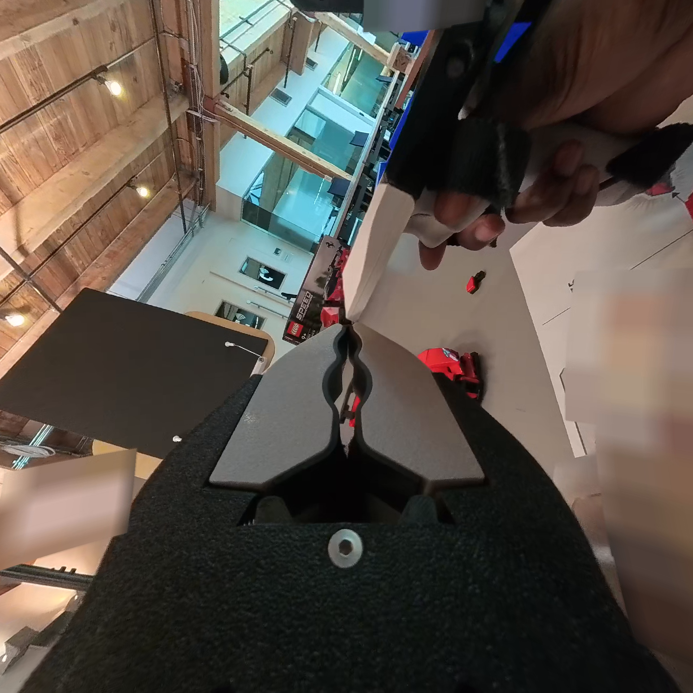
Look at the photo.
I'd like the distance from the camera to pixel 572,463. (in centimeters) 12 centimetres
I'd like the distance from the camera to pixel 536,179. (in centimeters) 13 centimetres
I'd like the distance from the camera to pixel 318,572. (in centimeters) 5 centimetres
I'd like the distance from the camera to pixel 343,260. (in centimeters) 70 centimetres
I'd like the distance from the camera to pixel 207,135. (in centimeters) 439 centimetres
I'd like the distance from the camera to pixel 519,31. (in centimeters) 25 centimetres
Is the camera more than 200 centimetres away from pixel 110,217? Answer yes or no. yes
